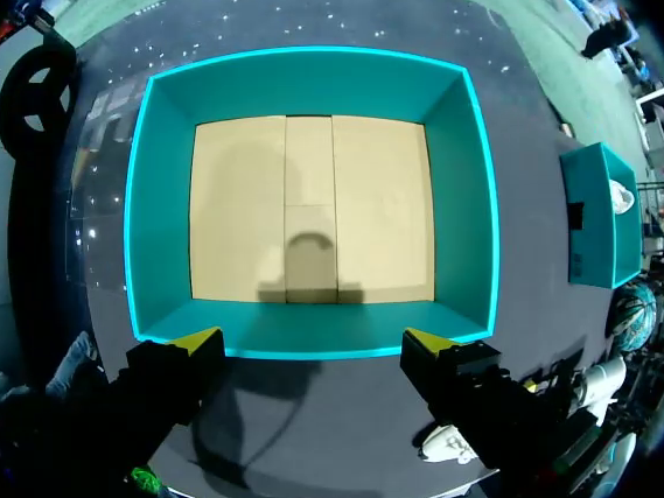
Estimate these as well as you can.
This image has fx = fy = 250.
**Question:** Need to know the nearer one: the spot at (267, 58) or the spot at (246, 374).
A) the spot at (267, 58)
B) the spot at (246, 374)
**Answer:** A

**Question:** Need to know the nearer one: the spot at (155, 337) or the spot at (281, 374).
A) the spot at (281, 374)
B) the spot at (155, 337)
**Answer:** B

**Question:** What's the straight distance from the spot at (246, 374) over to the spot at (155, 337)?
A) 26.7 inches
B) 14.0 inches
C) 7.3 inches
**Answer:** C

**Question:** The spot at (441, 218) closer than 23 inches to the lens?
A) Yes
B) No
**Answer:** A

